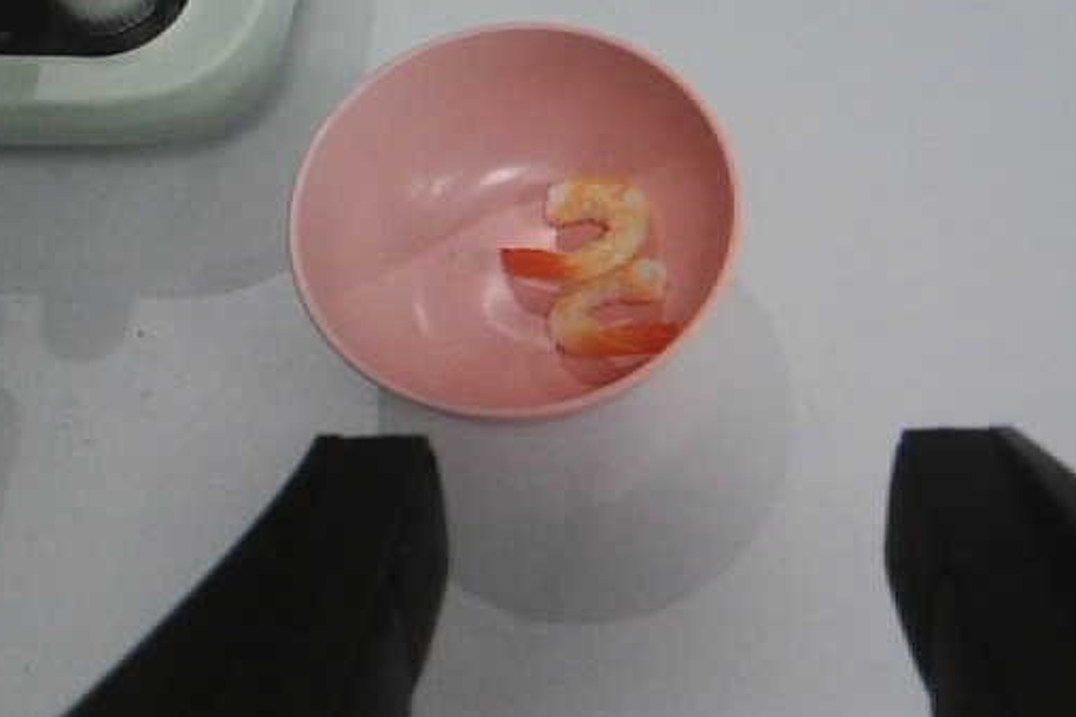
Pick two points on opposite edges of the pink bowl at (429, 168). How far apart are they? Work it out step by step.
True size ≈ 13.4 cm
Edge pixels: (289, 221), (737, 221)
Apparent size = 737 - 289 = 448 px
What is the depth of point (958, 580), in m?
0.091
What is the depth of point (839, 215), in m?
0.381
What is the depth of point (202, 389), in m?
0.351
